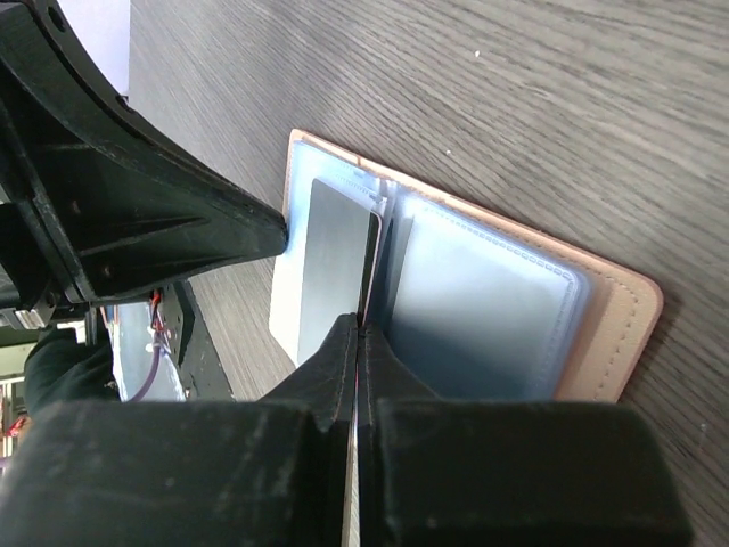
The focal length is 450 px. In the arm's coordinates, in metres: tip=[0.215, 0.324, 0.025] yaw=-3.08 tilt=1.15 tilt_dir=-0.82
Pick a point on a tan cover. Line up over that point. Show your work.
Tan cover: at (627, 304)
Going straight down, the gripper lands at: (385, 323)
Gap right in the image ≈ 0.079 m
Gap up in the image ≈ 0.017 m
Image right, in the arm's axes = (cos(yaw), sin(yaw)) = (cos(-3.08), sin(-3.08)) = (-0.998, -0.062)
Image up, in the arm's axes = (-sin(yaw), cos(yaw)) = (0.062, -0.998)
Move = gap right * image right + gap up * image up = 0.079 * (-0.998, -0.062) + 0.017 * (0.062, -0.998) = (-0.078, -0.022) m
Goal = tip + move = (0.215, 0.324) + (-0.078, -0.022) = (0.137, 0.302) m
Distance to move = sqrt((-0.078)^2 + (-0.022)^2) = 0.081 m
Lined up before moving (within 0.02 m)? 0.081 >= 0.02, so no
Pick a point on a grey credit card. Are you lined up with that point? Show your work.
Grey credit card: at (343, 233)
Going straight down, the gripper lands at: (385, 323)
Gap right in the image ≈ -0.015 m
Gap up in the image ≈ 0.031 m
Image right, in the arm's axes = (cos(yaw), sin(yaw)) = (cos(-3.08), sin(-3.08)) = (-0.998, -0.062)
Image up, in the arm's axes = (-sin(yaw), cos(yaw)) = (0.062, -0.998)
Move = gap right * image right + gap up * image up = -0.015 * (-0.998, -0.062) + 0.031 * (0.062, -0.998) = (0.017, -0.030) m
Goal = tip + move = (0.215, 0.324) + (0.017, -0.030) = (0.232, 0.294) m
Distance to move = sqrt(0.017^2 + (-0.030)^2) = 0.034 m
Lined up (within 0.02 m)? 0.034 >= 0.02, so no
